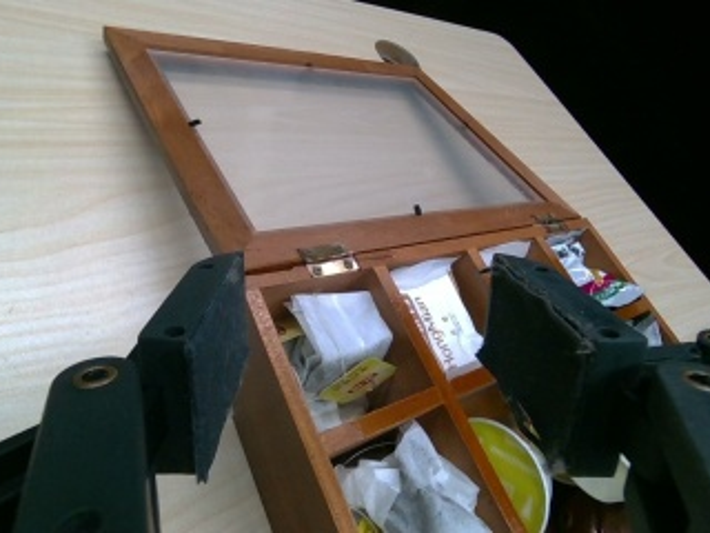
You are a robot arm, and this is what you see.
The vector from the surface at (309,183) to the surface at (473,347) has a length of 14.0 centimetres.
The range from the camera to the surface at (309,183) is 29.8 centimetres.
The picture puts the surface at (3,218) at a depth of 19.4 centimetres.
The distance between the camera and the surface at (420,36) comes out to 50.6 centimetres.
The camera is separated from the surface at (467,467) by 18.1 centimetres.
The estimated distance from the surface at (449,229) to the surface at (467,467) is 12.0 centimetres.
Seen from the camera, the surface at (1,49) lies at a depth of 24.0 centimetres.
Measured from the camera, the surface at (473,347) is 23.4 centimetres away.
